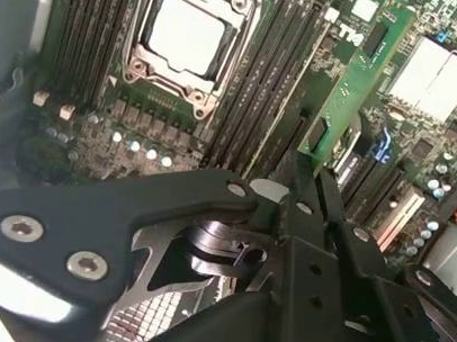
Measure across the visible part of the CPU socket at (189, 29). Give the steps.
True span ~ 7.6 cm
Endpoints: (138, 2), (241, 57)
Span in pixels = sqrt((241 - 138)**2 + (57 - 2)**2) = 117 px
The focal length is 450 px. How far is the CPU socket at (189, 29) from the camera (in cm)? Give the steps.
Depth = focal length * true span / span in pixels = 450 * 7.6 / 117 = 29.2 cm
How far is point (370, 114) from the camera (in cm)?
31.5
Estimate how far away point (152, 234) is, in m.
0.096
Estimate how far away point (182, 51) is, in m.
0.299
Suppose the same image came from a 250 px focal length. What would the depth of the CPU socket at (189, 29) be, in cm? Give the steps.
Depth = focal length * true span / span in pixels = 250 * 7.6 / 117 = 16.2 cm
